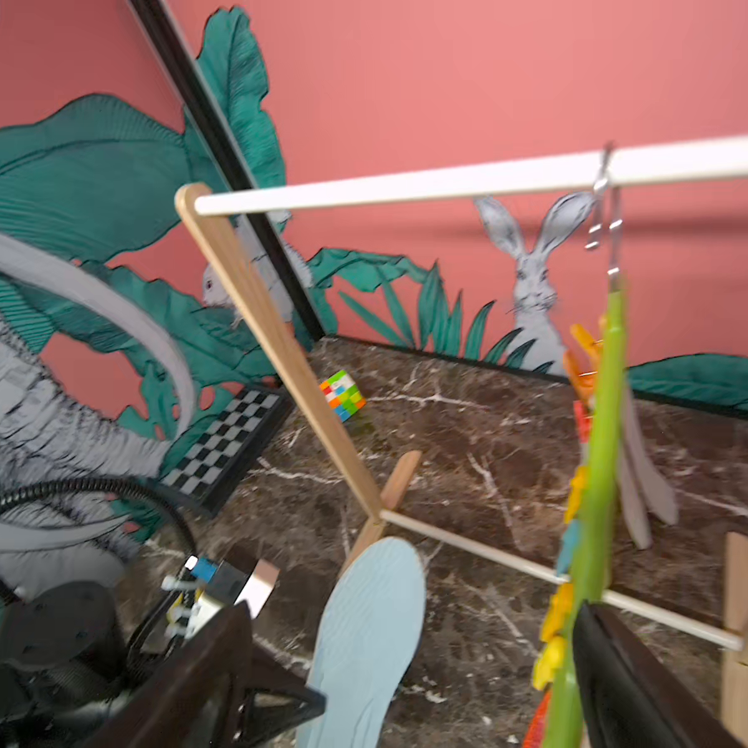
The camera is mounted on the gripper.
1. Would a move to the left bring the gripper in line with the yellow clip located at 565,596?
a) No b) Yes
a) No
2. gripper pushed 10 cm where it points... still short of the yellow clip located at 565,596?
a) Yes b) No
b) No
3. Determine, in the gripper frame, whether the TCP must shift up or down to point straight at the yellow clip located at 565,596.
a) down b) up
a) down
